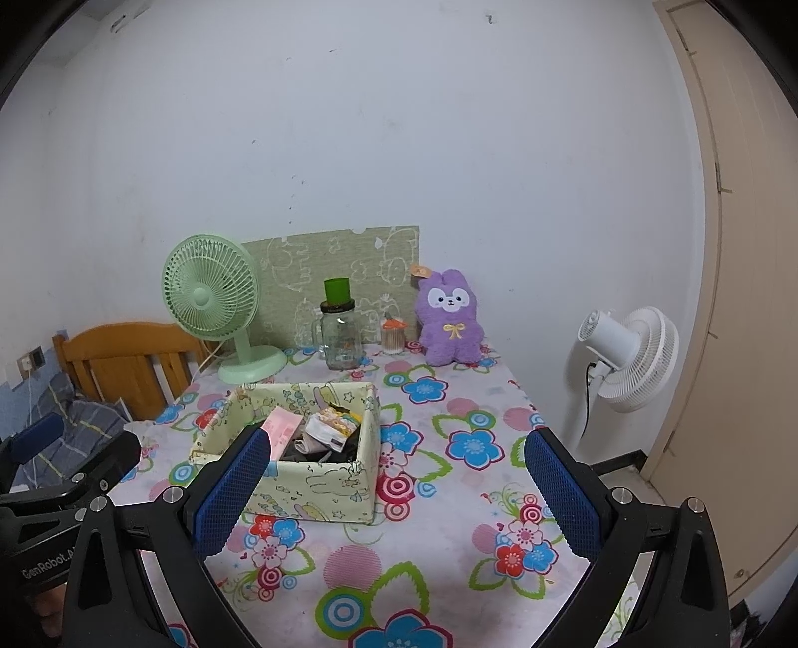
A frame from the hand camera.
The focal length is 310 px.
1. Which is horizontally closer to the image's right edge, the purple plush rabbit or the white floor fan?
the white floor fan
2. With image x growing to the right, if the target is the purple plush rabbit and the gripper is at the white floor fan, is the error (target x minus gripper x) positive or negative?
negative
